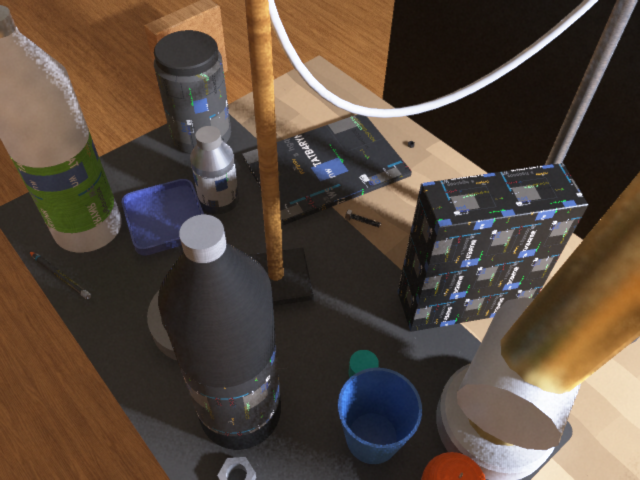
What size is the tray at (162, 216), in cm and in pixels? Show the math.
True size ≈ 9.7 cm
Edges: (128, 226), (200, 206)
Size in pixels = √((200 − 128)² + (226 − 206)²) = 75 px
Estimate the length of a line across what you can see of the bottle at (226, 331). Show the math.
True size ≈ 8.5 cm
Edges: (168, 336), (274, 327)
Size in pixels = √((274 − 168)² + (336 − 327)²) = 106 px
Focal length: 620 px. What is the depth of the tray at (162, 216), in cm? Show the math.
Distance = focal length × true size ÷ size in pixels = 620 × 9.7 ÷ 75 = 80.2 cm
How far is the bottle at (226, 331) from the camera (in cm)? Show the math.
Distance = focal length × true size ÷ size in pixels = 620 × 8.5 ÷ 106 = 49.7 cm
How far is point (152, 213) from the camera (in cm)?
82.8
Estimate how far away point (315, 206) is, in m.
0.83
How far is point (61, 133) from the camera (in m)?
0.65
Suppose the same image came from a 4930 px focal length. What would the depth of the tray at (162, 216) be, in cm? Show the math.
Distance = focal length × true size ÷ size in pixels = 4930 × 9.7 ÷ 75 = 637.6 cm
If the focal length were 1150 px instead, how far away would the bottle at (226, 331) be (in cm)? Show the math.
Distance = focal length × true size ÷ size in pixels = 1150 × 8.5 ÷ 106 = 92.2 cm
